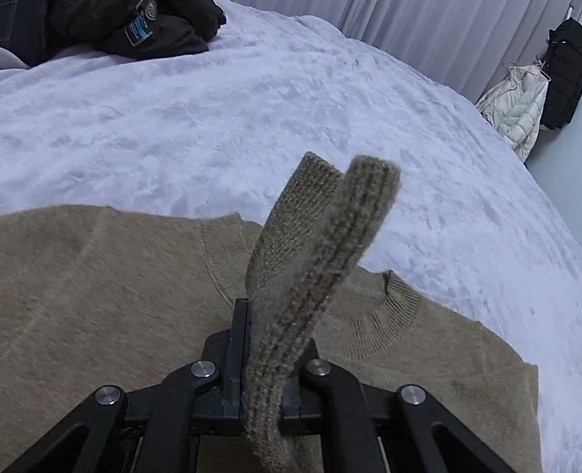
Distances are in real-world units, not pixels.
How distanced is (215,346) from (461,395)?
0.696 feet

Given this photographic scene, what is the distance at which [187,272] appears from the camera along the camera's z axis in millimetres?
190

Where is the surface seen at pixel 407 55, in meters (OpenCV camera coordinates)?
(0.693, -1.015, 1.455)

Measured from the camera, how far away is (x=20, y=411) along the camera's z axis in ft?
0.287

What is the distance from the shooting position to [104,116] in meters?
0.282

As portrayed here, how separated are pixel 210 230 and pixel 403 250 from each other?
0.191 metres

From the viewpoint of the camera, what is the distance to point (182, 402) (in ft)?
0.202

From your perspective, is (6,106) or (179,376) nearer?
(179,376)

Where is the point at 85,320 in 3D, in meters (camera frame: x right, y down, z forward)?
(-0.111, 0.048, 0.138)

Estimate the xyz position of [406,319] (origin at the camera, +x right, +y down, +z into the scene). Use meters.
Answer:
(0.094, 0.067, 0.231)

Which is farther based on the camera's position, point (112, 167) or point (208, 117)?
point (208, 117)

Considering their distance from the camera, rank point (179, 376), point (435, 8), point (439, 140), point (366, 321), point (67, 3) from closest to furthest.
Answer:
1. point (179, 376)
2. point (366, 321)
3. point (67, 3)
4. point (439, 140)
5. point (435, 8)

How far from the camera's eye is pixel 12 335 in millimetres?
109

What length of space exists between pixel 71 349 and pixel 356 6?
1.838 meters

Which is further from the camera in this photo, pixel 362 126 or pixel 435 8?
pixel 435 8

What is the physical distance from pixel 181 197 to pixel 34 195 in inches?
5.02

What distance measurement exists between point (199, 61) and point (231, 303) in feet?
1.479

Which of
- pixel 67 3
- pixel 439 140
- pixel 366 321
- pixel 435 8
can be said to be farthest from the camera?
pixel 435 8

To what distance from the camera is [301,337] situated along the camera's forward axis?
0.211 ft

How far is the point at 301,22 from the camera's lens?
3.489 ft

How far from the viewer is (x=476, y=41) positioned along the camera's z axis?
131.1cm

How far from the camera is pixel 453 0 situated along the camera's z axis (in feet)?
3.826

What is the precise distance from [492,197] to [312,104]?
35.2 centimetres
